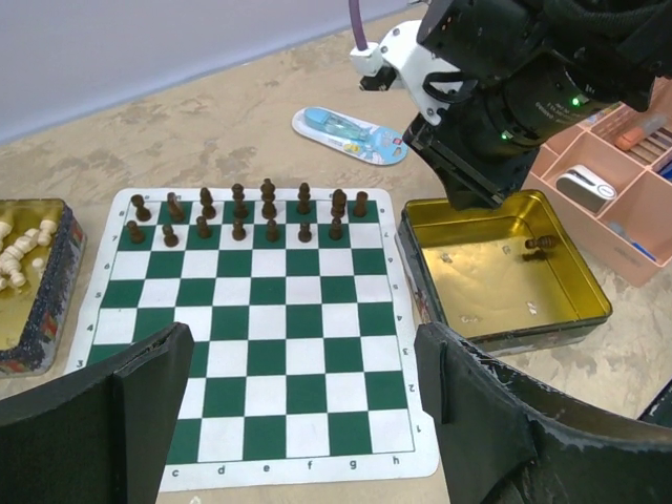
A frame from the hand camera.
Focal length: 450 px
the surface at (251, 471) z-depth	37.1 centimeters.
distance between the surface at (251, 471) and the surface at (412, 65)	34.5 centimeters.
the surface at (412, 65) distance from viewpoint	32.9 centimeters.
sensor-to-surface at (448, 150) distance	34.2 centimeters.
the surface at (56, 164) distance from lens	56.3 centimeters.
the surface at (349, 436) distance from lens	39.4 centimeters.
depth to the surface at (418, 281)	46.4 centimeters.
